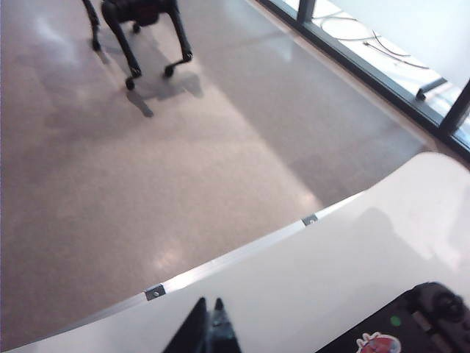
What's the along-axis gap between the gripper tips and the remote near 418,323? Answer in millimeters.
Around 168 mm.

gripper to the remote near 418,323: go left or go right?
Right.

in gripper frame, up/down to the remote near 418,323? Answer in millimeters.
Down by 223 mm.

